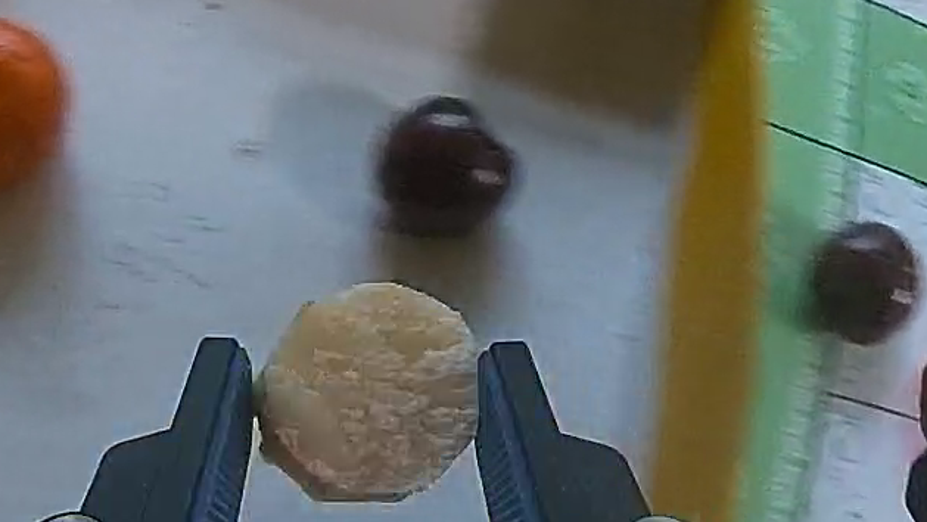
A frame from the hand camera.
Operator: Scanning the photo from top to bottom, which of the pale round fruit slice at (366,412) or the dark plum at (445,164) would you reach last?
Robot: The pale round fruit slice.
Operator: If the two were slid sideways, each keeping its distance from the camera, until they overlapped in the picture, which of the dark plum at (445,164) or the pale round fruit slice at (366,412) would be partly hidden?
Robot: The dark plum.
